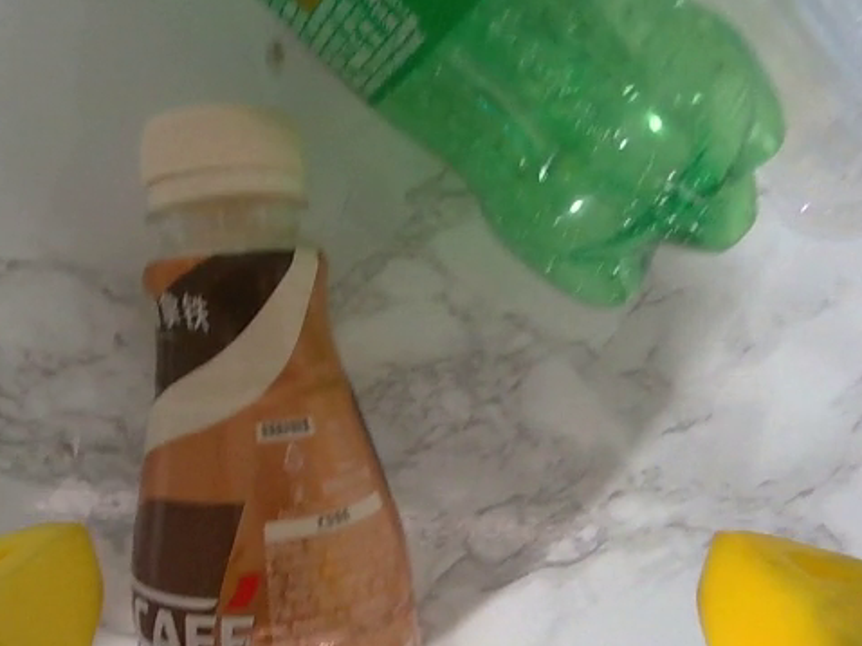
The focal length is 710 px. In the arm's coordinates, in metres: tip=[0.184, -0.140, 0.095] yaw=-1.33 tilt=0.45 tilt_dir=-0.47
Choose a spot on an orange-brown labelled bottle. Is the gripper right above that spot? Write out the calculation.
Orange-brown labelled bottle: pixel (276, 603)
Where the gripper would land: (336, 462)
Error right in the picture ≈ -0.014 m
Error up in the picture ≈ -0.022 m
Picture right, in the arm's axes = (cos(yaw), sin(yaw)) = (cos(-1.33), sin(-1.33)) = (0.238, -0.971)
Picture up, in the arm's axes = (-sin(yaw), cos(yaw)) = (0.971, 0.238)
Move = error right · picture right + error up · picture up = -0.014 · (0.238, -0.971) + (-0.022) · (0.971, 0.238) = (-0.025, 0.008) m
Target = tip + move = (0.184, -0.140) + (-0.025, 0.008) = (0.159, -0.132) m
Distance to move = √((-0.025)² + 0.008²) = 0.026 m
Lined up (within 0.02 m)? 0.026 ≥ 0.02, so no
